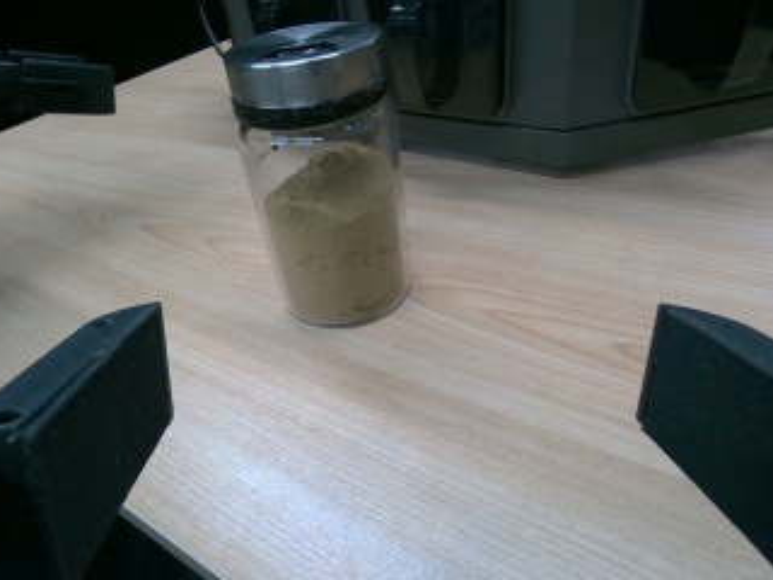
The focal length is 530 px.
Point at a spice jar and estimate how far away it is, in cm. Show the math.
Pixel: (322, 170)
Opposite edges: (249, 190), (399, 160)
Size in the image = √((399 − 249)² + (190 − 160)²) = 153 px
Actual size ≈ 5.2 cm
Depth = focal length × actual size / size in the image = 530 × 5.2 / 153 = 18.0 cm
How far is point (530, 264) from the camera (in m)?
0.220
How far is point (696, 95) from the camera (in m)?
0.241
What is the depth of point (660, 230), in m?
0.225
